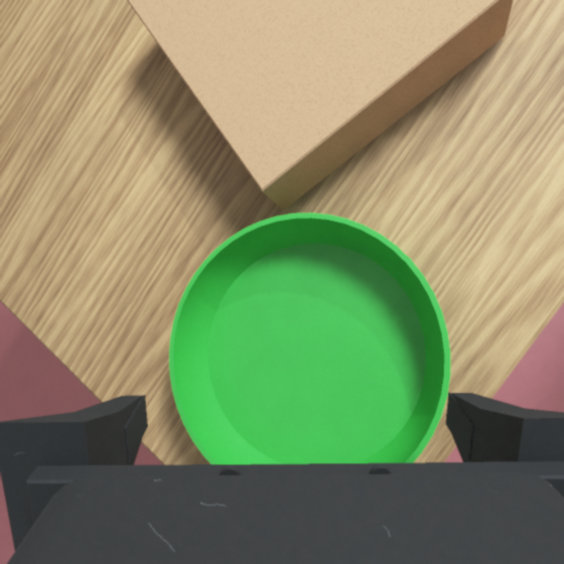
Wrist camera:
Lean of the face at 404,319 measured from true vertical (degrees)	90
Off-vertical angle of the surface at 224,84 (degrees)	90
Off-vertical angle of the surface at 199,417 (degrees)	16
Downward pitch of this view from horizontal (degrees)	71
